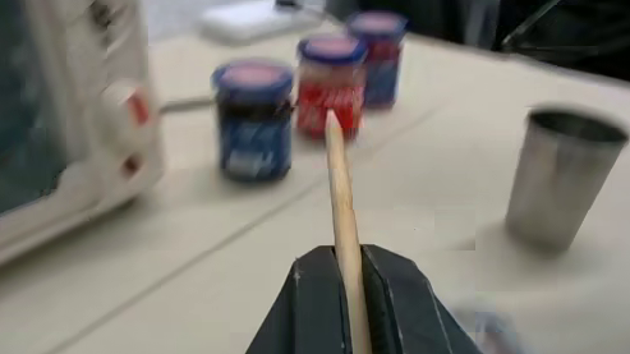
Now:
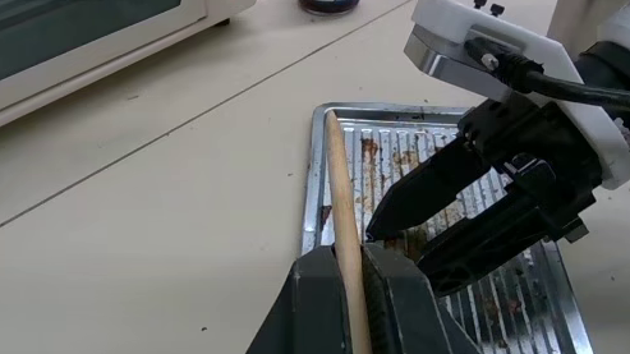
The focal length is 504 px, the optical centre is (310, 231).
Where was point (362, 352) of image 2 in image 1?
on the gripper
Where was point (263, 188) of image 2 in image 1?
out of view
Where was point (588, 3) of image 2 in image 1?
[553, 176]
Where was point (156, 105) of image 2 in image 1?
[13, 326]
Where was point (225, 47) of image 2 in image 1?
[123, 235]
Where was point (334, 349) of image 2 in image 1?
on the gripper
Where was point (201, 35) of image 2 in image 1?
[94, 218]
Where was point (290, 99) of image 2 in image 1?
[201, 310]
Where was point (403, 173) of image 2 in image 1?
out of view
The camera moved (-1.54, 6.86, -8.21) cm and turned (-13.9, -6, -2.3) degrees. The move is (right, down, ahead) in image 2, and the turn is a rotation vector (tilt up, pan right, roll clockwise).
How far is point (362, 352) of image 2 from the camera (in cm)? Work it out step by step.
In image 1: it moves with the camera, so can't triangulate
Depth ≈ 7.5 cm
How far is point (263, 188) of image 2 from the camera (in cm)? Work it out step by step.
In image 1: out of view, so can't triangulate
Depth ≈ 29.7 cm
